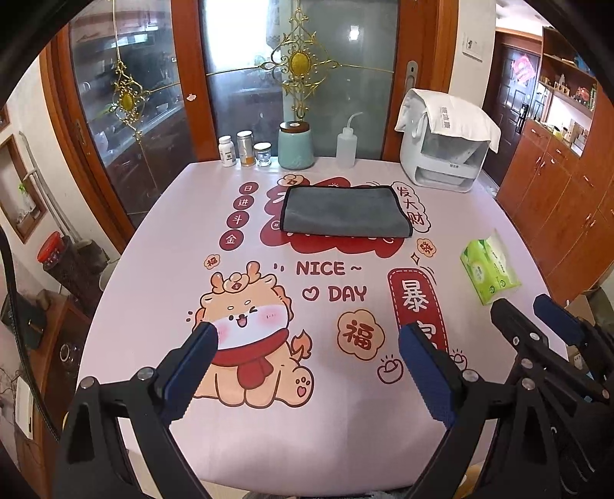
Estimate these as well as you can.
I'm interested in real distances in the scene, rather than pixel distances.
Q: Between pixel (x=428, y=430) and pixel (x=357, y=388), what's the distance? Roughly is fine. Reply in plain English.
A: That's roughly 143 millimeters.
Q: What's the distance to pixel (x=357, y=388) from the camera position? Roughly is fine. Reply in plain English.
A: Looks like 311 millimeters.
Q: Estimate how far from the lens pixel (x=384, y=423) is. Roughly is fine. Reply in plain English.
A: 272 millimeters, roughly.
